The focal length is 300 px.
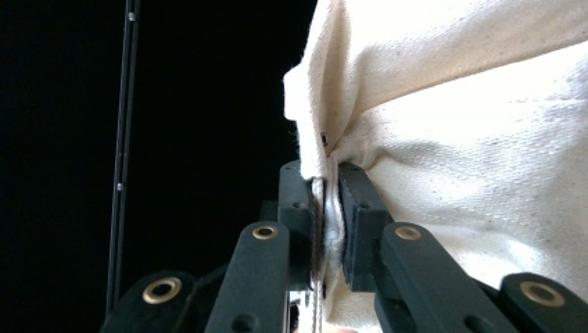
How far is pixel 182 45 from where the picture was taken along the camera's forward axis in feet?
3.307

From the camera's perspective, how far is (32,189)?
2.954 feet

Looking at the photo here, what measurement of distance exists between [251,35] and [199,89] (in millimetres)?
280

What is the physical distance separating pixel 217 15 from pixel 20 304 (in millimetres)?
1132

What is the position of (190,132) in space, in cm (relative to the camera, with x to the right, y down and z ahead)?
(-36.9, -12.1, 108.1)

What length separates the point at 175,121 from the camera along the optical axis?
104.8 cm

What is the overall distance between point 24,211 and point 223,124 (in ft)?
2.182

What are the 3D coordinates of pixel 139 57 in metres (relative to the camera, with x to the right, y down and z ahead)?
(-0.492, -0.347, 0.957)

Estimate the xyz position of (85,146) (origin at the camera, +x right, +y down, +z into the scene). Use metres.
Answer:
(-0.653, -0.062, 0.939)

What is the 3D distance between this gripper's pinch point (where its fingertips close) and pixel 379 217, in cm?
3.8

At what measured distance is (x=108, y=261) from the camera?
1038 millimetres

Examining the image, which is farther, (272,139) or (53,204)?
(272,139)

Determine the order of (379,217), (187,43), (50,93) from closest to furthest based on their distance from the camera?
(379,217) < (50,93) < (187,43)

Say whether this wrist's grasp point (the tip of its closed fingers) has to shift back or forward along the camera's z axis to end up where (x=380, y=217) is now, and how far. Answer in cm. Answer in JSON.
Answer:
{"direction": "back", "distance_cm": 3.4}

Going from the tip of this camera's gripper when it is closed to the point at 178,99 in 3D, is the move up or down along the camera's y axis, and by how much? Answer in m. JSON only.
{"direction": "up", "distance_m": 0.238}

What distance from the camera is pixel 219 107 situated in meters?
1.110

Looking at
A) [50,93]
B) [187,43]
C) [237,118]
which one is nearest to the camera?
[50,93]

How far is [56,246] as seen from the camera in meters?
0.959

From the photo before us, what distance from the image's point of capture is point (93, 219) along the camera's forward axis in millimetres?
992

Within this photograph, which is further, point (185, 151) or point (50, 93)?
point (185, 151)

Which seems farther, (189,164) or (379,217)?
(189,164)

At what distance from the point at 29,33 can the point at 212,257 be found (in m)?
0.930

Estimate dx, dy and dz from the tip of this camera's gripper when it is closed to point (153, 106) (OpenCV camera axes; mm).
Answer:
(-478, -207, 893)

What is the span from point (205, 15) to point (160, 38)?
0.172m

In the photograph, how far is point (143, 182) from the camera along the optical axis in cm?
103.9

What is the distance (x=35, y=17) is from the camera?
32.47 inches

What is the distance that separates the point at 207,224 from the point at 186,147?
1.032ft
